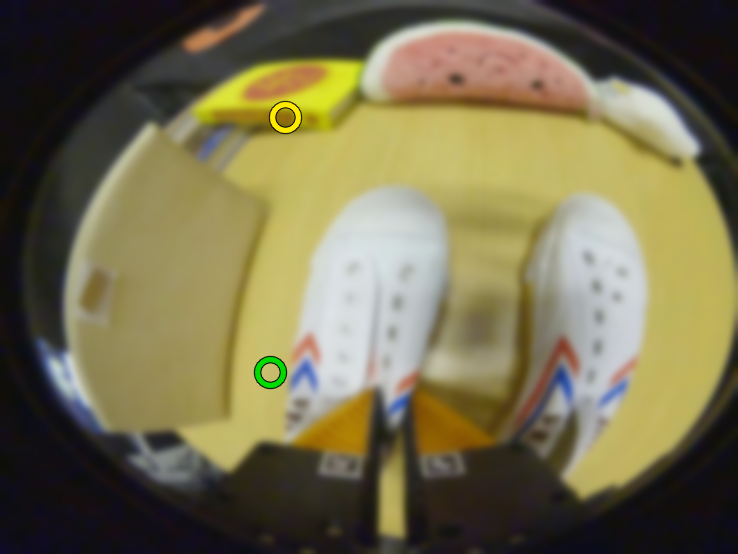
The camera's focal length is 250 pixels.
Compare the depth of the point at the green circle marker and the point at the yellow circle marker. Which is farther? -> The point at the yellow circle marker
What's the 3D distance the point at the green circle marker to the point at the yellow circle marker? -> 0.319 m
